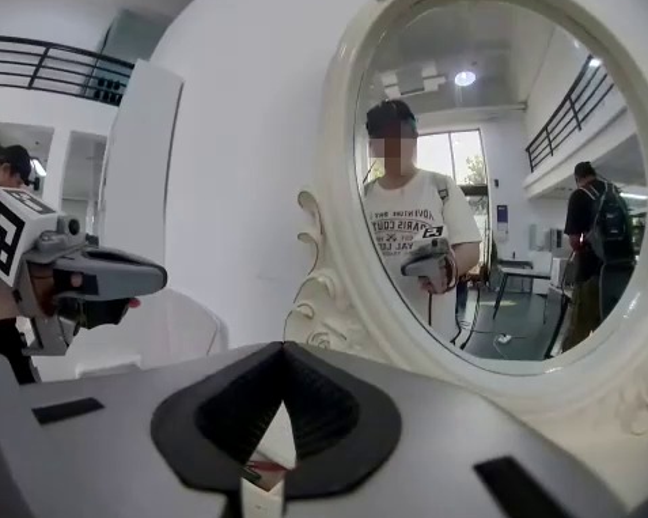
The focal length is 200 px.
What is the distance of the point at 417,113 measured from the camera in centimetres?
24.7

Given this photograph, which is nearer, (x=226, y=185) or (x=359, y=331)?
(x=359, y=331)

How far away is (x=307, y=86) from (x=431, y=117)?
24.9 cm

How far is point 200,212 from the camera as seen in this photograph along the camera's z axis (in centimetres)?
55.3

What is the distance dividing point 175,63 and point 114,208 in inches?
44.36

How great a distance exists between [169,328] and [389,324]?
2.897 ft

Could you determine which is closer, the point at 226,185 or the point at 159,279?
the point at 159,279

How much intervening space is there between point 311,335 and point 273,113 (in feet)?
1.483

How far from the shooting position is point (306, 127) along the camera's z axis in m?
0.343

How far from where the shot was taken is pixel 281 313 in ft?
1.310

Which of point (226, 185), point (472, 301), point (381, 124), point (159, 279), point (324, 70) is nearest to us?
point (159, 279)

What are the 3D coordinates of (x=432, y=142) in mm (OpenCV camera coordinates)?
(154, -154, 247)

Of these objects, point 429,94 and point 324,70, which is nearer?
point 429,94

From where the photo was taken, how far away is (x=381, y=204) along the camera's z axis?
274 millimetres

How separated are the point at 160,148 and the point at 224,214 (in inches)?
24.03

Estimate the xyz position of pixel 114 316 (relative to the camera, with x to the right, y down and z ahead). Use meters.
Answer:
(-0.225, 0.070, 0.152)

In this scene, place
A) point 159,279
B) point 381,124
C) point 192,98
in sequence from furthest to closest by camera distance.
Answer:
1. point 192,98
2. point 381,124
3. point 159,279

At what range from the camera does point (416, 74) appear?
236mm

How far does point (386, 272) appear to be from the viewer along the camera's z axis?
0.266m

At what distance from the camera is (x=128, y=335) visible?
597mm

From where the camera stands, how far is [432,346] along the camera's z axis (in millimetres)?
236

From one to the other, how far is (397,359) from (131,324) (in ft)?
3.162

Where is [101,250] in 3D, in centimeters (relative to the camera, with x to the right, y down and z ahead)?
(-24.1, -0.4, 14.5)
